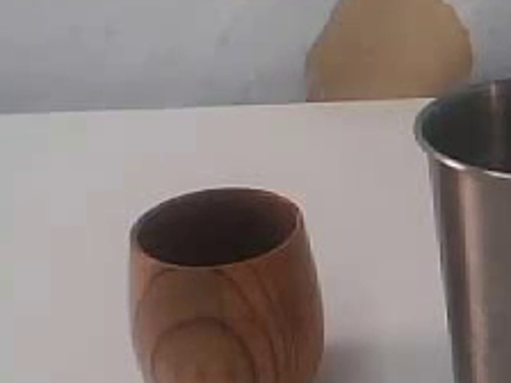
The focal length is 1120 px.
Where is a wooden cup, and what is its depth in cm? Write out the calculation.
Location: (222, 272)
Edge pixels: (133, 318), (319, 298)
Size in the image = √((319 − 133)² + (318 − 298)²) = 187 px
Actual size ≈ 6.7 cm
Depth = focal length × actual size ÷ size in the image = 1120 × 6.7 ÷ 187 = 40.1 cm
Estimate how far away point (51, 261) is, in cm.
54.5
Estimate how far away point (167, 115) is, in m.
0.71
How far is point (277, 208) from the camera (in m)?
0.43
